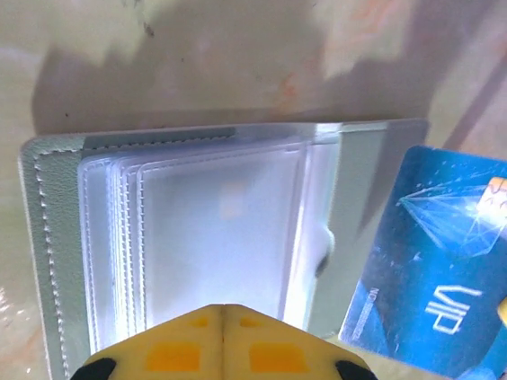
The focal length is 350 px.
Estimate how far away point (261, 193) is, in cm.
10.7
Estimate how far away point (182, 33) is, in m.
0.092
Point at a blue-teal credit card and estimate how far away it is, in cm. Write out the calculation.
Location: (431, 287)
Endpoints: (417, 366), (489, 159)
Apparent span = √((489 − 417)² + (366 − 159)²) = 219 px
True span ≈ 7.5 cm
Distance = focal length × true span / apparent span = 350 × 7.5 / 219 = 12.0 cm
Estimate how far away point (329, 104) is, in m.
0.129
